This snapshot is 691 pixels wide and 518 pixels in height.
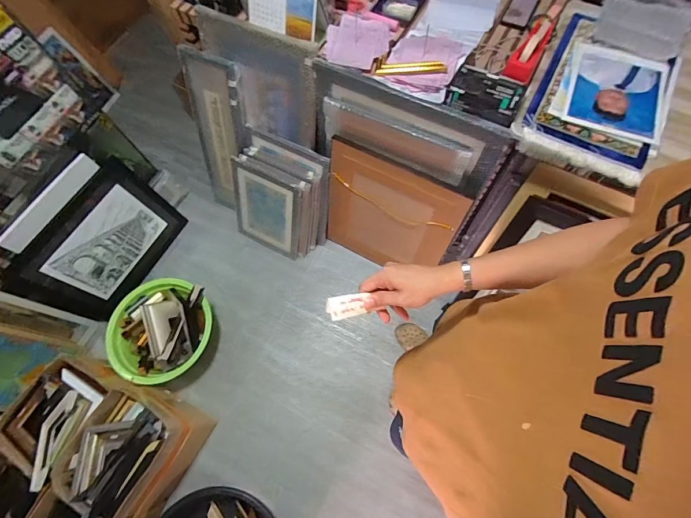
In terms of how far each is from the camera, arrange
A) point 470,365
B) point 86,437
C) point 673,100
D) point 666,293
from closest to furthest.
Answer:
1. point 666,293
2. point 470,365
3. point 673,100
4. point 86,437

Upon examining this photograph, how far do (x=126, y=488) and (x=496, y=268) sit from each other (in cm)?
124.6

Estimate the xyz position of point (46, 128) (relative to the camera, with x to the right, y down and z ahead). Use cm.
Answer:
(-97.7, -42.8, 111.9)

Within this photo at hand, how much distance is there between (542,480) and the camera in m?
0.25

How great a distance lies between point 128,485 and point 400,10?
170.0 cm

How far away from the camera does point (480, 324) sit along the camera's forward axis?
1.576ft

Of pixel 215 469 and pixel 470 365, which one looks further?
pixel 215 469

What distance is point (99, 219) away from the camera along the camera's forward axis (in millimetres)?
1348

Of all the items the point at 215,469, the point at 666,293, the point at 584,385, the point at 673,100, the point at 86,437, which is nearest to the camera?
the point at 666,293

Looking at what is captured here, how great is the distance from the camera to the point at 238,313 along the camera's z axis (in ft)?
4.86

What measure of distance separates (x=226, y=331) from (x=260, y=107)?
0.92 meters

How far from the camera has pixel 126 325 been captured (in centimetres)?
133.5

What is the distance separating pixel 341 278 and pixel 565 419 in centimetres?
131.6

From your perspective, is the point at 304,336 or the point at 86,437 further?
the point at 304,336

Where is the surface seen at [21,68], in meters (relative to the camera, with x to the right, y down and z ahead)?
(-0.948, -0.557, 1.002)

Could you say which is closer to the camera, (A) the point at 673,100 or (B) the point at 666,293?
(B) the point at 666,293

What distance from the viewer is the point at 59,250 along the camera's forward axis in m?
1.27

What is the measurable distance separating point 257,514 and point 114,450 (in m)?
0.53

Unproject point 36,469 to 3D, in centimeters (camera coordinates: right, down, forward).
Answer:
(-93.1, 63.2, 103.1)

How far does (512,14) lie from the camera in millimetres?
1072

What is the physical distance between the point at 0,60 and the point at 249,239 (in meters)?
0.96

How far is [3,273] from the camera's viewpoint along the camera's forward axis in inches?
45.19

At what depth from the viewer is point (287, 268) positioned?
1.55 metres
